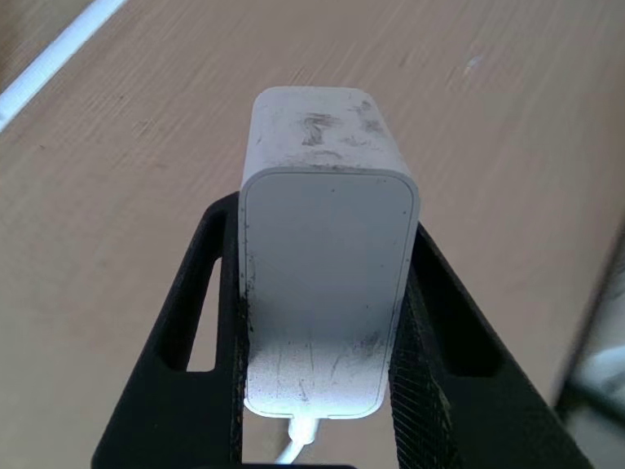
The estimated depth of pixel (363,31) from the camera is 46 cm.
Of the two, pixel (62,368) and pixel (353,74), the farther is pixel (353,74).
The distance from the camera to pixel (79,373) is 32 cm.
From the lens, pixel (486,141) is about 46 cm away.
The distance from the camera to pixel (616,159) is 49 cm.
Pixel (79,373) lies at a distance from pixel (62,368) of about 1 cm.
The camera is separated from pixel (122,350) by 33 cm.
A string stretched from pixel (616,159) to pixel (353,74) would measure 25 cm.
